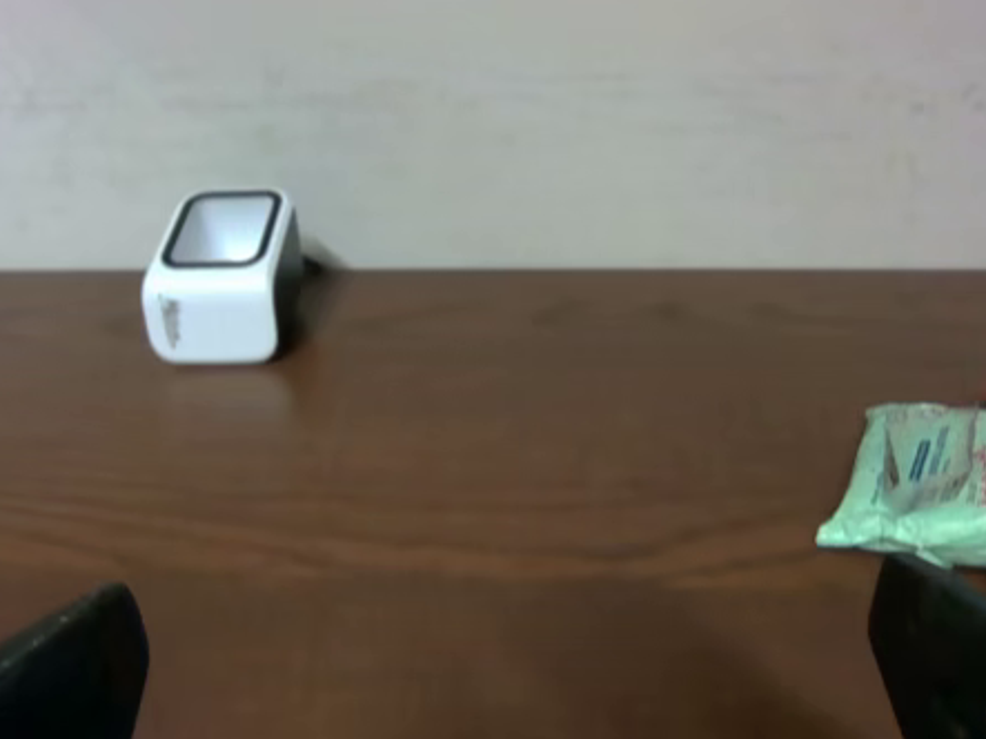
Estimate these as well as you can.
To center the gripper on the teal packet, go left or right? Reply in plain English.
Easy: right.
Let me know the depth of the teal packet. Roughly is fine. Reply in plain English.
Around 12 in.
